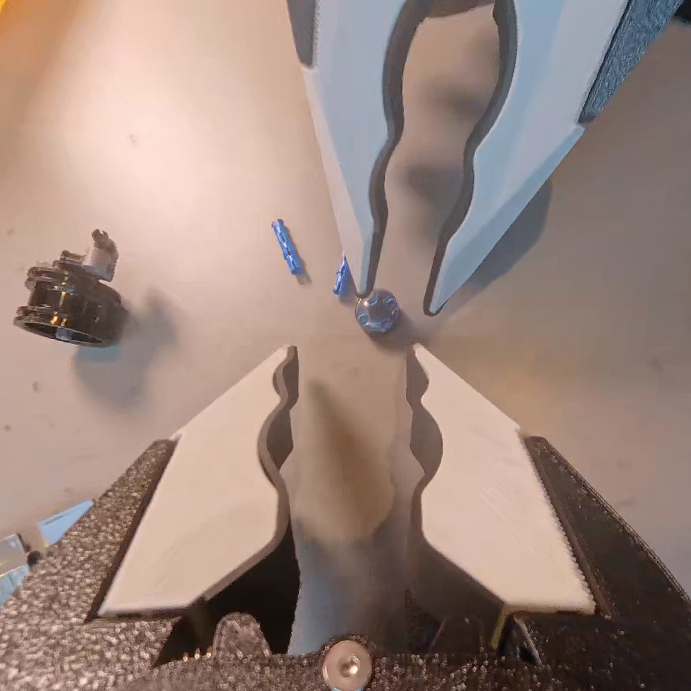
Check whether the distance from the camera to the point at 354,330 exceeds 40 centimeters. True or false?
False.
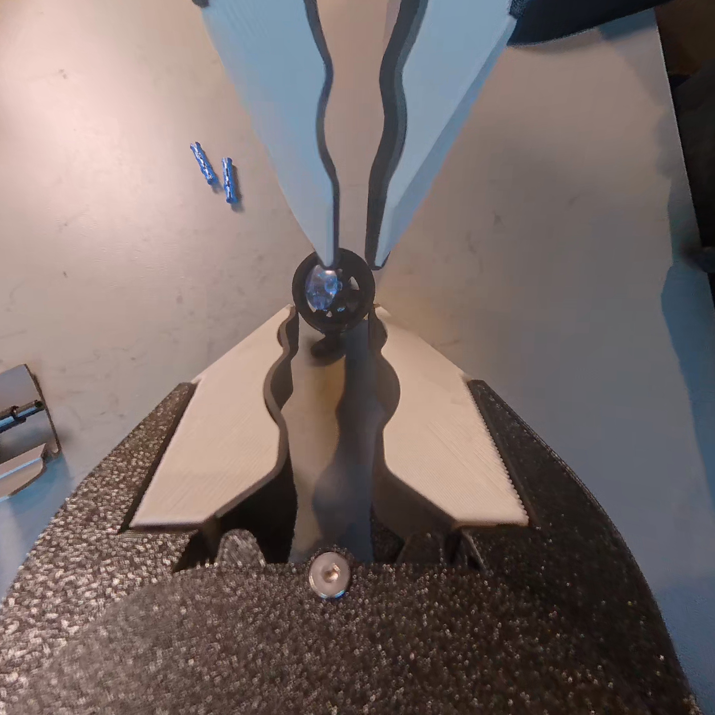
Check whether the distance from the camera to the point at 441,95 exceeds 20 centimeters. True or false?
False.
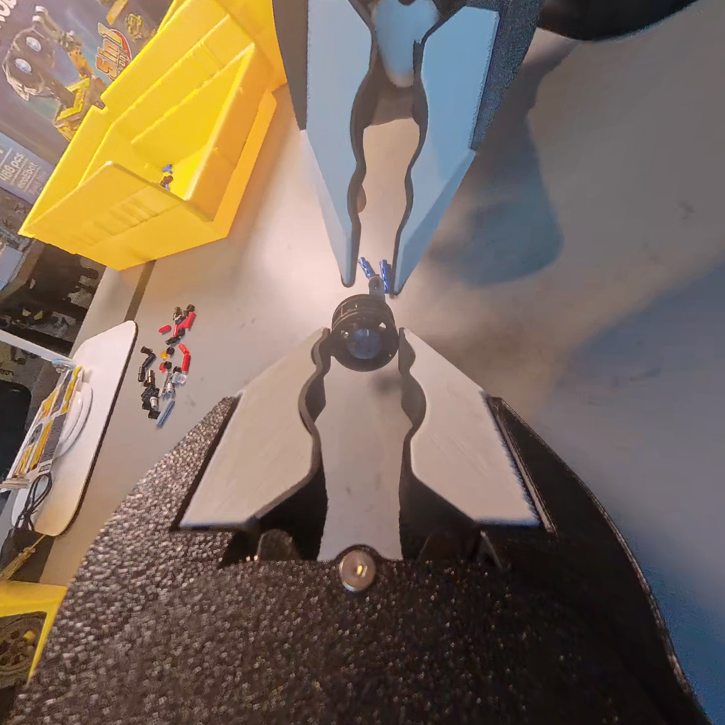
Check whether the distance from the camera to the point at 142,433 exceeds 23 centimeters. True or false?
True.
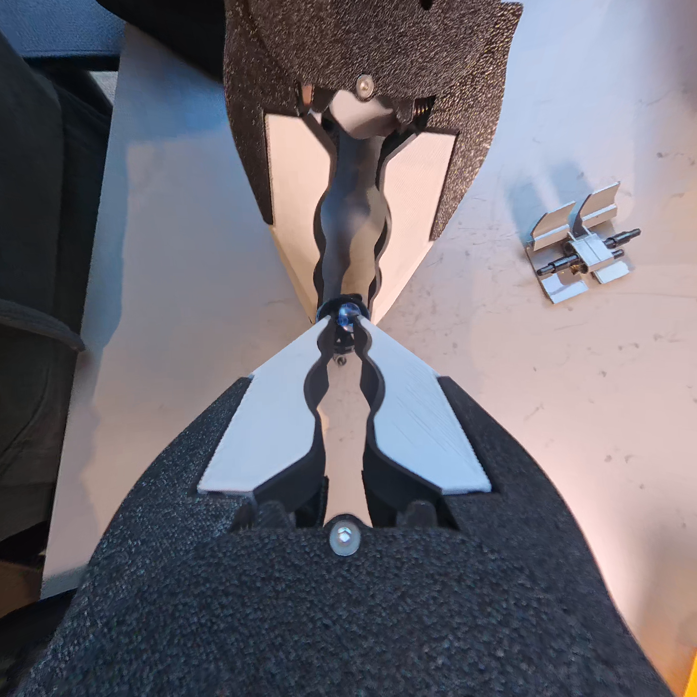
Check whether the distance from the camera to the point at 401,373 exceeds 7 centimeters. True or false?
True.
